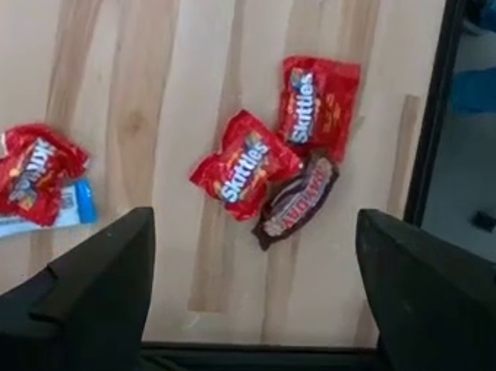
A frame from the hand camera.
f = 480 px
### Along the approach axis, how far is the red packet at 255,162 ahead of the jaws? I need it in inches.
9.6

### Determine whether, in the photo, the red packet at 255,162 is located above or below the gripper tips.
above

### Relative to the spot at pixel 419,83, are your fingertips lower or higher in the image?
lower

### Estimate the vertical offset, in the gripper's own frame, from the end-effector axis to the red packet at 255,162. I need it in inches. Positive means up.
-3.2

